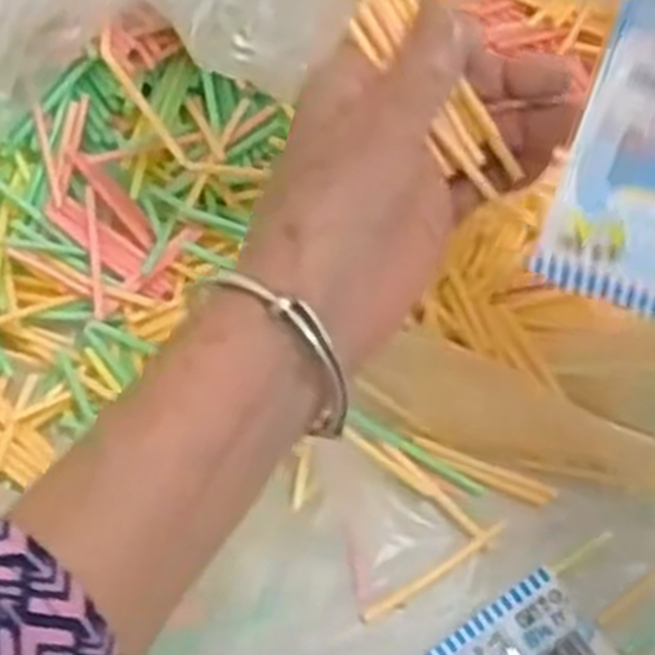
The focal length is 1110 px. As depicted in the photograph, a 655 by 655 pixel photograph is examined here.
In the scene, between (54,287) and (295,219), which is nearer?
(295,219)

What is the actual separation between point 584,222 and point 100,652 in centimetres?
18.9

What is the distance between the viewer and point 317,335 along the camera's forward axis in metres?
0.330

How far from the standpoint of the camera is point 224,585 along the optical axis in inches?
16.45

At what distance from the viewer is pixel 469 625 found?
406 mm

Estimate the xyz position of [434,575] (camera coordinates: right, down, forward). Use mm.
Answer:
(41, 95, 418)

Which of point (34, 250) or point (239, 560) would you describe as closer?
point (239, 560)

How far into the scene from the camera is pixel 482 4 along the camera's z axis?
0.536 meters

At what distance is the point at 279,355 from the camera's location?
1.083 ft

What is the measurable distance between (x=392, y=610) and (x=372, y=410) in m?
0.082

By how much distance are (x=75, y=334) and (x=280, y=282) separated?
0.594 feet

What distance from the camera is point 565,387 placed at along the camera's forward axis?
43.9cm

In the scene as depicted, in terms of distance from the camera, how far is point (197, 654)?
40.7cm

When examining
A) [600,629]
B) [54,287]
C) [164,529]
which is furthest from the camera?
[54,287]

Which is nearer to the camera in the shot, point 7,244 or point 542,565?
point 542,565

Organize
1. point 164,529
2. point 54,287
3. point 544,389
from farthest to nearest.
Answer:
point 54,287 > point 544,389 > point 164,529

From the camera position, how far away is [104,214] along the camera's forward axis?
0.502m

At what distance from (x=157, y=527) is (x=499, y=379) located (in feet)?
0.575

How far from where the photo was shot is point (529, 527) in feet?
1.389

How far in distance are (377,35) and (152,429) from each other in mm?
155

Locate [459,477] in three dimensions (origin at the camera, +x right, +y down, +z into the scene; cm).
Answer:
(5.3, 6.0, 43.9)

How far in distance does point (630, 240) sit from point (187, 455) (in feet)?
0.489

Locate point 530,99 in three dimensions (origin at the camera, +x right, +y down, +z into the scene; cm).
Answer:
(7.1, -7.9, 39.0)
